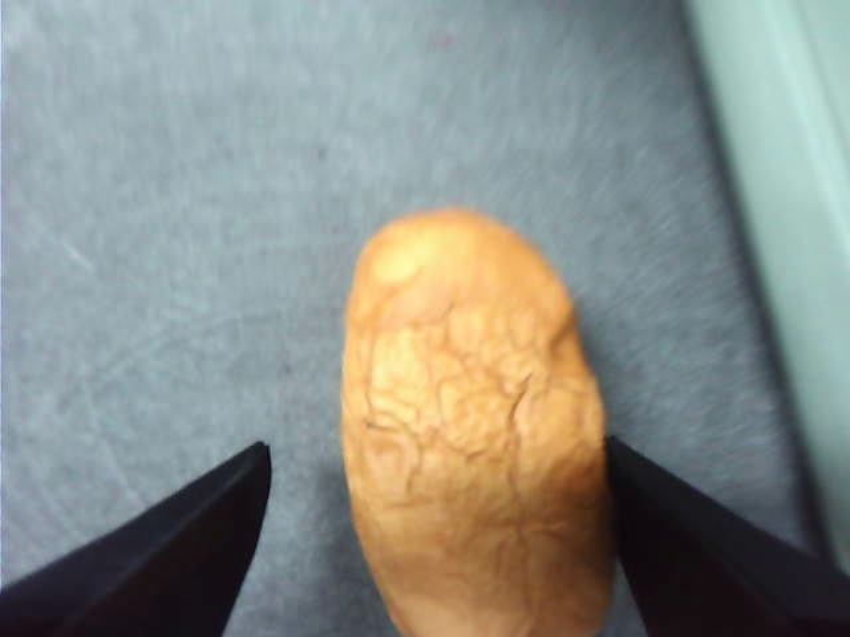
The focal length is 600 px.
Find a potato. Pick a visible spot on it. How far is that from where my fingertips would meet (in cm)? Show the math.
Where the fingertips would meet: at (440, 460), depth ≈ 12.3 cm
Potato: at (465, 426), depth ≈ 10.2 cm
Forward = object depth - fingertip depth = 10.2 - 12.3 = -2.1 cm
Right of the fingertips ≈ 0.4 cm
Down from the fingertips ≈ -1.1 cm
Distance = sqrt(forward^2 + right^2 + down^2) = sqrt((-2.1)^2 + 0.4^2 + (-1.1)^2) = 2.4 cm
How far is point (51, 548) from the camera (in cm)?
13.8
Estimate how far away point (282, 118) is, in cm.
16.8
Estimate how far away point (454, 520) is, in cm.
10.0
